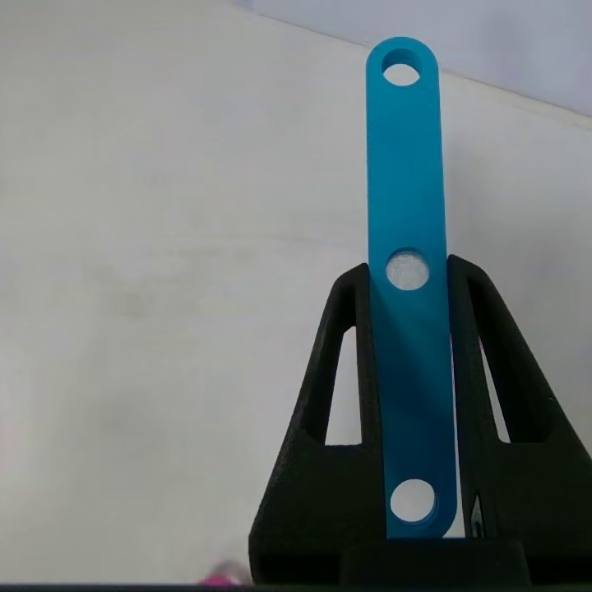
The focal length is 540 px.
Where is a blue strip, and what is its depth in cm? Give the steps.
Pixel: (409, 206)
Edge pixels: (370, 289), (446, 285)
Span in pixels = sqrt((446 - 370)^2 + (289 - 285)^2) = 76 px
True span ≈ 1.8 cm
Distance from the camera = focal length * true span / span in pixels = 540 * 1.8 / 76 = 12.8 cm
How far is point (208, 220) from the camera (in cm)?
24.9
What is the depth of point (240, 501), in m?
0.213
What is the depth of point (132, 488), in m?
0.219
